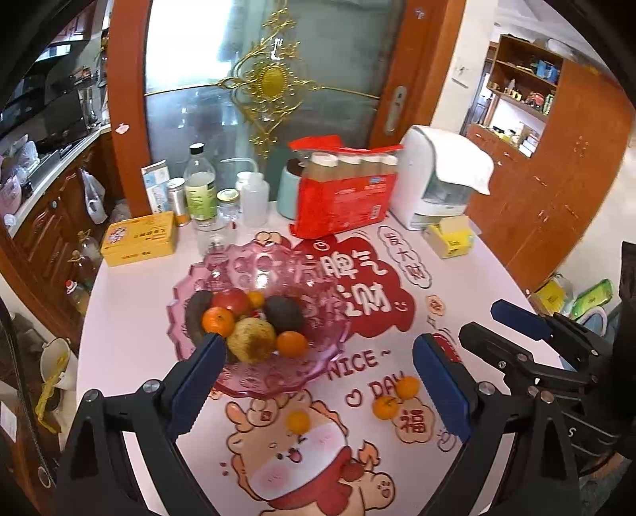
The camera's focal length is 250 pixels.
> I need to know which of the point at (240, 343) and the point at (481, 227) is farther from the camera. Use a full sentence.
For the point at (240, 343) versus the point at (481, 227), the deeper object is the point at (481, 227).
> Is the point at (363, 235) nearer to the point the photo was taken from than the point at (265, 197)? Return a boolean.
false
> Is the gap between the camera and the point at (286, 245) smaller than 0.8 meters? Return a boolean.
true
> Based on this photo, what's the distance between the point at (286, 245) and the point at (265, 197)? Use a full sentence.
From the point at (286, 245) to the point at (265, 197) it is 0.122 meters.
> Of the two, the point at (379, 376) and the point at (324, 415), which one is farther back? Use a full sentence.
Checking the point at (379, 376) against the point at (324, 415), the farther from the camera turns out to be the point at (379, 376).
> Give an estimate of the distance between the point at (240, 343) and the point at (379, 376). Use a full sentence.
A string stretched from the point at (240, 343) to the point at (379, 376) would measure 0.230 meters.
